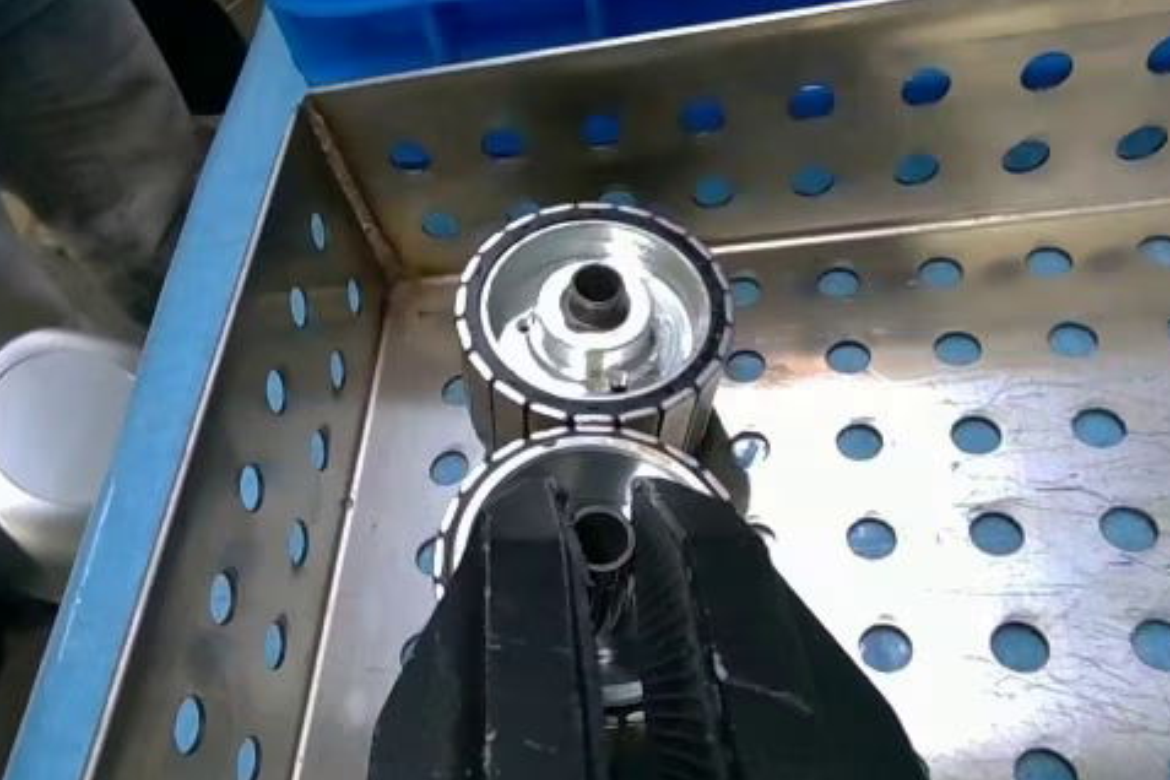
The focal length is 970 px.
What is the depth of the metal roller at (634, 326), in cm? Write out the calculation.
Real size ≈ 3.5 cm
Edge pixels: (457, 326), (732, 326)
Size in the image = 732 - 457 = 275 px
Depth = focal length * real size / size in the image = 970 * 3.5 / 275 = 12.3 cm
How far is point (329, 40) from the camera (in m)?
0.162
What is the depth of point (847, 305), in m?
0.152
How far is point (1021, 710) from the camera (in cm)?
11.9
